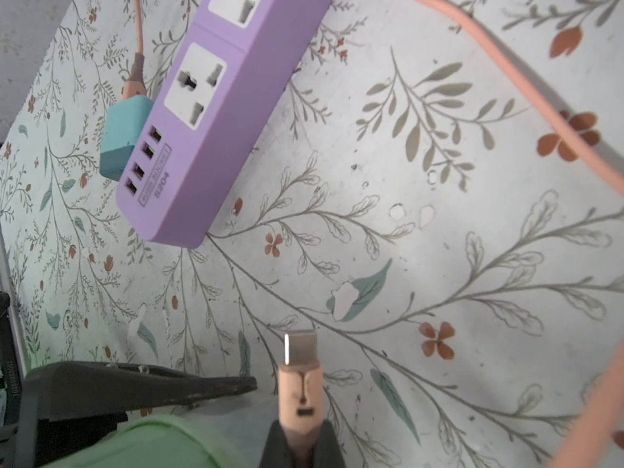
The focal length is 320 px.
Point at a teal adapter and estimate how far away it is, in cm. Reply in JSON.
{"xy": [128, 115], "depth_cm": 20.1}
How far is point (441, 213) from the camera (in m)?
0.128
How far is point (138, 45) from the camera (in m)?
0.250
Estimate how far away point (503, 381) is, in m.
0.113
